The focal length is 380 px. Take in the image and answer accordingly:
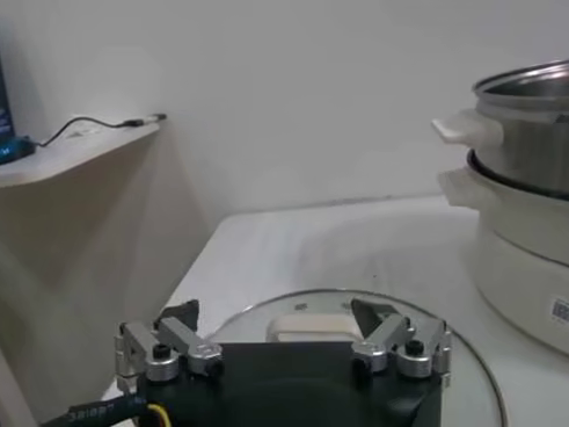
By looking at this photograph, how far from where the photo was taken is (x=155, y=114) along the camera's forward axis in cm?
72.5

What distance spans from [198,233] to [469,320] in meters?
0.559

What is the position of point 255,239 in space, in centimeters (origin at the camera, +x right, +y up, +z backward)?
(-5.1, -4.4, -64.6)

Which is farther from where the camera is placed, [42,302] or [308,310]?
[42,302]

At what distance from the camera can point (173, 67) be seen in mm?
689

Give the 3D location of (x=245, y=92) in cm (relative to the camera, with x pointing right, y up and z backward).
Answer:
(-7.3, 22.0, -69.0)

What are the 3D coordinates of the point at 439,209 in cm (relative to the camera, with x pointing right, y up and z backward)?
(25.7, 0.7, -65.3)

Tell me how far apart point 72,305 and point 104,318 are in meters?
0.090

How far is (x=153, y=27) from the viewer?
0.667 metres

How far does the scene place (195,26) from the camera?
2.156ft

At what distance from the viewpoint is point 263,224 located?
2.301 feet

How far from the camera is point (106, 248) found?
846 mm

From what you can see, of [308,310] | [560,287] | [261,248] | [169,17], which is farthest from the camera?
[169,17]

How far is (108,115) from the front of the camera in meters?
0.739

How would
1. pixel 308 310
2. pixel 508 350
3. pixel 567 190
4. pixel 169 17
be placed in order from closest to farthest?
pixel 567 190 → pixel 508 350 → pixel 308 310 → pixel 169 17

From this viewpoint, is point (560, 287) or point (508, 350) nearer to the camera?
point (560, 287)

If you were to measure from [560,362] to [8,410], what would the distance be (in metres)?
1.090

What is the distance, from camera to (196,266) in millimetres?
584

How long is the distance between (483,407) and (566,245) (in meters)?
0.139

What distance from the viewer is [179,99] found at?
0.709 meters

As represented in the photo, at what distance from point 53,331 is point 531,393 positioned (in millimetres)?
1054

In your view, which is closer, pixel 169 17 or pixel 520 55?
pixel 520 55

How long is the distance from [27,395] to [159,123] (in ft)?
3.152
